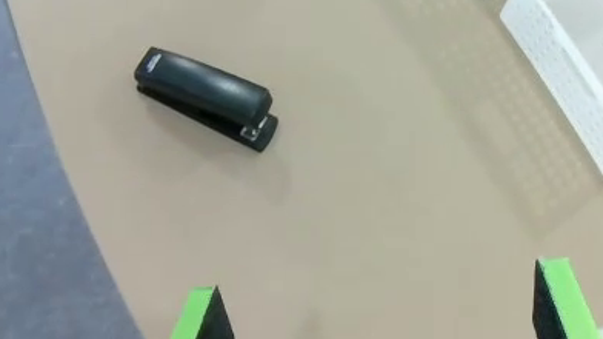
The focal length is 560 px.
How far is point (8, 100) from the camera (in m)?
1.352
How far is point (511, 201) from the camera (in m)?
0.474
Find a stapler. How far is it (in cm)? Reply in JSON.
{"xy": [208, 97], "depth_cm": 40.2}
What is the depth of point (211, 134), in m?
0.450
